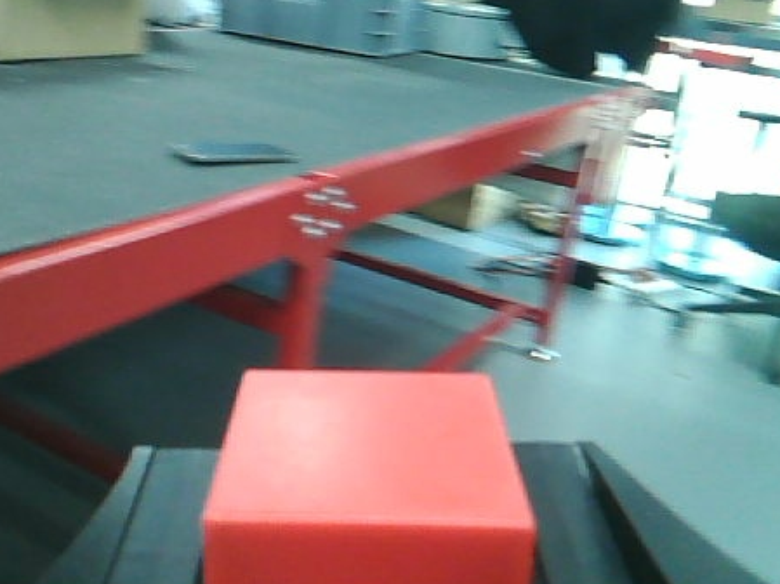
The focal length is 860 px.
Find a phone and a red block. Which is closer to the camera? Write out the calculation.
Phone: pixel (205, 150), depth ≈ 104.6 cm
Red block: pixel (372, 527), depth ≈ 8.7 cm
Depths: 8.7 < 104.6
Closer: red block
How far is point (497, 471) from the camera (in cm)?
10.0
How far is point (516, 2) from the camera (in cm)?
278.5
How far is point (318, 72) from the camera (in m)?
2.217
